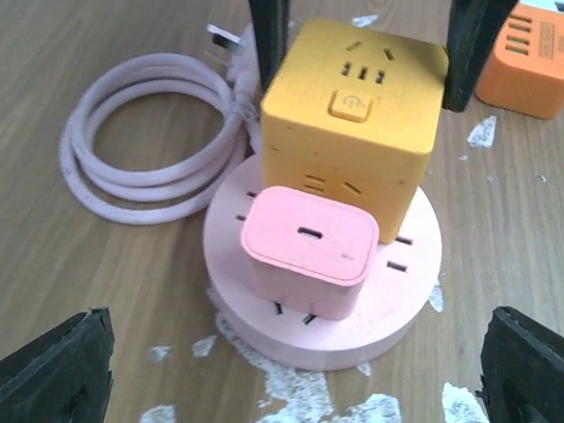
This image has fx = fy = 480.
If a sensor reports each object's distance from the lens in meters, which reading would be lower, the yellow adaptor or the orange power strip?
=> The yellow adaptor.
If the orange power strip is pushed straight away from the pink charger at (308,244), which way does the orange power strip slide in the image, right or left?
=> Right.
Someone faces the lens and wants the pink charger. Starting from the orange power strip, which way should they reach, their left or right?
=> Right.
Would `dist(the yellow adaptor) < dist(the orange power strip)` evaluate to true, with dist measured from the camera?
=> Yes.
